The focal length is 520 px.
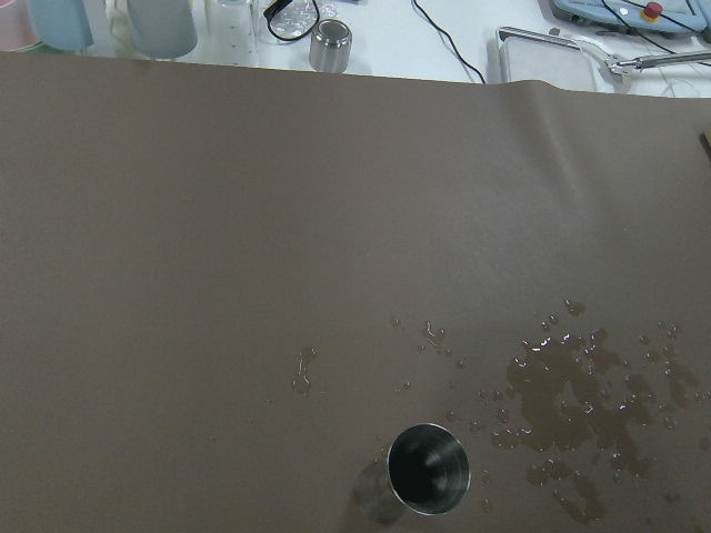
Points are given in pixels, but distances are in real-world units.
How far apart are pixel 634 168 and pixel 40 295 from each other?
0.619 m

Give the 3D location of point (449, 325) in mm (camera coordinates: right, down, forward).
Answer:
(83, 50, 457)

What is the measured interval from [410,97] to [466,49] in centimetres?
29.9

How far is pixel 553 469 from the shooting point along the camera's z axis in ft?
1.349

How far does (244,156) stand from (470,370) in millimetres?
295

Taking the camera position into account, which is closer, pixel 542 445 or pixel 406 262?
pixel 542 445

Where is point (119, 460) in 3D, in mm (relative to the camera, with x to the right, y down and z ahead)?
(-166, 134, 361)

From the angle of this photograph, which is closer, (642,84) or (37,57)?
(37,57)

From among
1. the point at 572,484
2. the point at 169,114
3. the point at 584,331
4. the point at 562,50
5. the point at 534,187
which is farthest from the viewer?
the point at 562,50

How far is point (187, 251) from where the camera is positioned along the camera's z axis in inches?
17.68

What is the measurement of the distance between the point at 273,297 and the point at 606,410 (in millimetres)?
301

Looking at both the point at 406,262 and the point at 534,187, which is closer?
the point at 406,262

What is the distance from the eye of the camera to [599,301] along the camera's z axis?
1.633 ft

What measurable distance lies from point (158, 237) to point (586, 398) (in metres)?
0.396

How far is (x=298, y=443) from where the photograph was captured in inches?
15.25

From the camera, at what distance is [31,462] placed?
1.151 ft

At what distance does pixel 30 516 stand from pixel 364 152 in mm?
414

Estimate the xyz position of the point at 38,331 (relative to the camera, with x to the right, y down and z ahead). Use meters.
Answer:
(-0.243, 0.047, 0.394)

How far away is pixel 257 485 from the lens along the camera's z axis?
369 mm

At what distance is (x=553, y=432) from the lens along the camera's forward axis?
16.75 inches

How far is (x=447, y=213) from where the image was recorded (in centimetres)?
51.8

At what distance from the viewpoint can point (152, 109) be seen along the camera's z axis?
1.700ft

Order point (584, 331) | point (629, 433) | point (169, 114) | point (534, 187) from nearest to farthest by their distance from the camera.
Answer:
point (629, 433)
point (584, 331)
point (169, 114)
point (534, 187)
